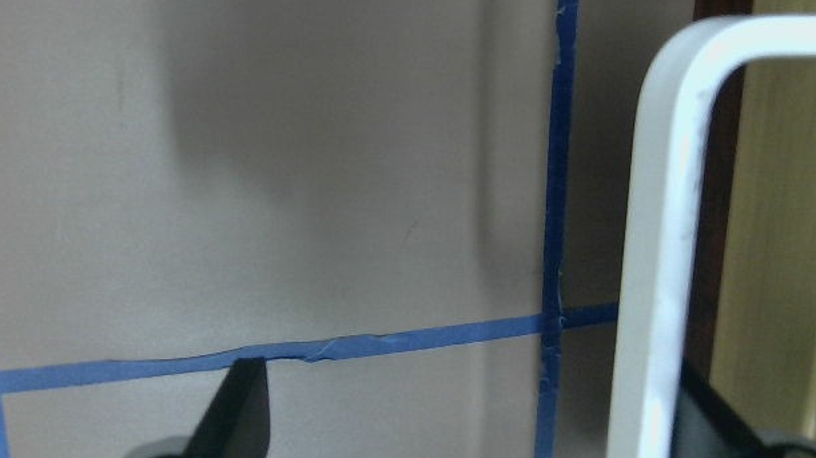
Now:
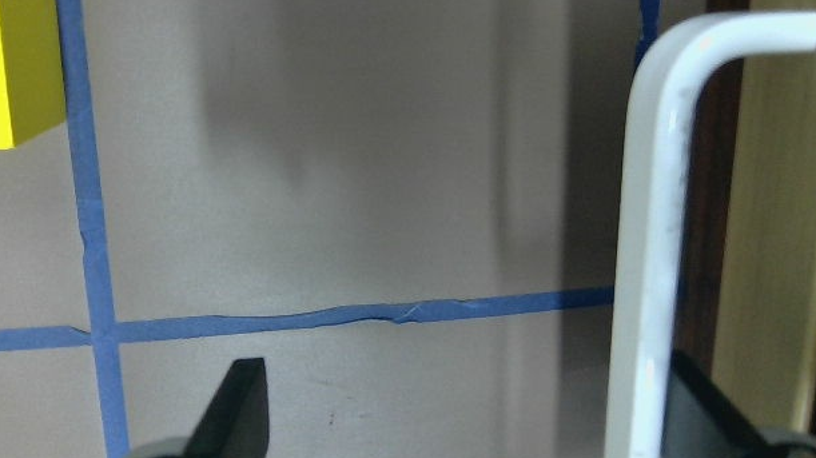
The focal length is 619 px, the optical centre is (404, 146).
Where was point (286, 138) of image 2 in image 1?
[185, 168]
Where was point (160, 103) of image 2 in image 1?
[44, 132]
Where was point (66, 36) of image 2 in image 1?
out of view
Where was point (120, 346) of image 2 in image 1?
[3, 397]
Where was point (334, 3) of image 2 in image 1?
[235, 26]
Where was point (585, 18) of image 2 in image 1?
[500, 42]
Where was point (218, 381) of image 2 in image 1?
[114, 430]
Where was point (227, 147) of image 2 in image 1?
[120, 179]
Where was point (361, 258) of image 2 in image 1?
[270, 294]
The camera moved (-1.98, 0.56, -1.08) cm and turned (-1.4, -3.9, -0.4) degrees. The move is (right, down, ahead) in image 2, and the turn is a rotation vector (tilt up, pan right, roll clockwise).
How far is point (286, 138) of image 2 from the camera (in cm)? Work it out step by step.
Same point in image 1: (185, 168)
Lens distortion: small
With the camera's turn undone = (185, 168) rotated by (1.4, 3.9, 0.4) degrees = (231, 151)
Parallax in x = 231 - 286 = -55 px
Pixels from centre = 231 - 404 = -173 px
Depth = (focal length × move right - pixels from centre × move ahead) / parallax = (619 × (-1.98) - (-173) × (-1.08)) / (-55) = (-1225.62 - 186.84) / (-55) = -1412.46 / (-55) = 25.7 cm
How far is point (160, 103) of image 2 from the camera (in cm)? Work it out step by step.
Same point in image 1: (44, 132)
Lens distortion: small
With the camera's turn undone = (44, 132) rotated by (1.4, 3.9, 0.4) degrees = (98, 115)
Parallax in x = 98 - 160 = -62 px
Pixels from centre = 98 - 404 = -306 px
Depth = (focal length × move right - pixels from centre × move ahead) / parallax = (619 × (-1.98) - (-306) × (-1.08)) / (-62) = (-1225.62 - 330.48) / (-62) = -1556.1 / (-62) = 25.1 cm
